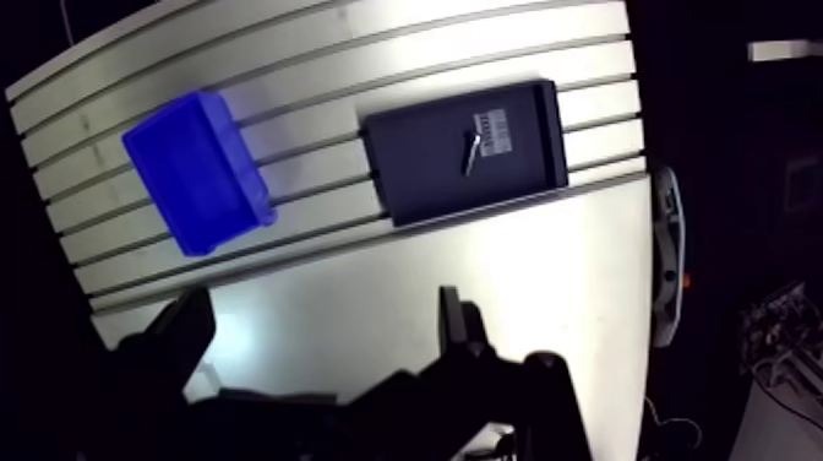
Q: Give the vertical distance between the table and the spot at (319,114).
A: It's 0.0cm up.
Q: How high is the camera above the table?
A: It's 51.9cm up.
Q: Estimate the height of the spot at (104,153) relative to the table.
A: Its height is 0.0cm.
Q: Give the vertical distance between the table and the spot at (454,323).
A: It's 40.2cm up.
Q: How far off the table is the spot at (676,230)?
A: Its height is 1.7cm.
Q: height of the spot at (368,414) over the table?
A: It's 44.5cm up.
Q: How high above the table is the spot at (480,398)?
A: It's 42.7cm up.
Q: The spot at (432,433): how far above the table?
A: Its height is 44.3cm.
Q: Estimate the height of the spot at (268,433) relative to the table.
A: Its height is 44.7cm.
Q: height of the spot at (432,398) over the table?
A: Its height is 44.0cm.
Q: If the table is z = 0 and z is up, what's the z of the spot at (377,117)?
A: Its height is 2.3cm.
